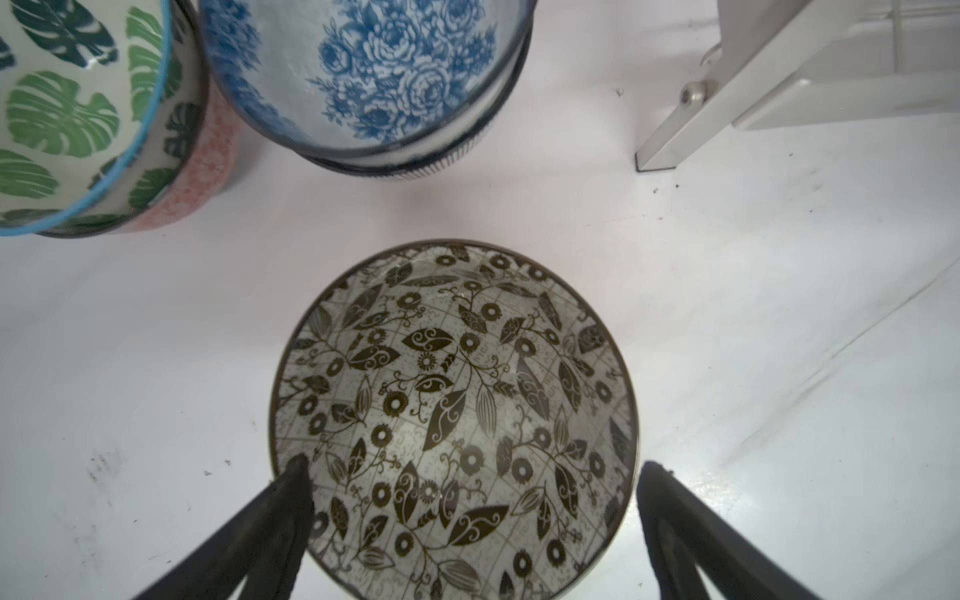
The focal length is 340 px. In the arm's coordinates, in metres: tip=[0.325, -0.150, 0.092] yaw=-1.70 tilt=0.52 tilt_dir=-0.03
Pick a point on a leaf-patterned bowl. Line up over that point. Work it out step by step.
Leaf-patterned bowl: at (455, 405)
Where the gripper would land: (482, 425)
Gap right in the image ≈ -0.012 m
Gap up in the image ≈ 0.008 m
Image right, in the arm's axes = (cos(yaw), sin(yaw)) = (cos(-1.70), sin(-1.70)) = (-0.129, -0.992)
Image up, in the arm's axes = (-sin(yaw), cos(yaw)) = (0.992, -0.129)
Move = gap right × image right + gap up × image up = -0.012 × (-0.129, -0.992) + 0.008 × (0.992, -0.129) = (0.009, 0.011) m
Target = tip + move = (0.325, -0.150) + (0.009, 0.011) = (0.334, -0.139) m
Length of the move = √(0.009² + 0.011²) = 0.014 m
Lined up before moving (within 0.02 m)? 0.014 < 0.02, so yes
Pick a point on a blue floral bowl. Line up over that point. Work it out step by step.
Blue floral bowl: at (348, 78)
Where the gripper would land: (482, 425)
Gap right in the image ≈ -0.060 m
Gap up in the image ≈ 0.142 m
Image right, in the arm's axes = (cos(yaw), sin(yaw)) = (cos(-1.70), sin(-1.70)) = (-0.129, -0.992)
Image up, in the arm's axes = (-sin(yaw), cos(yaw)) = (0.992, -0.129)
Move = gap right × image right + gap up × image up = -0.060 × (-0.129, -0.992) + 0.142 × (0.992, -0.129) = (0.149, 0.041) m
Target = tip + move = (0.325, -0.150) + (0.149, 0.041) = (0.474, -0.109) m
Length of the move = √(0.149² + 0.041²) = 0.155 m
Lined up before moving (within 0.02 m)? 0.155 ≥ 0.02, so no
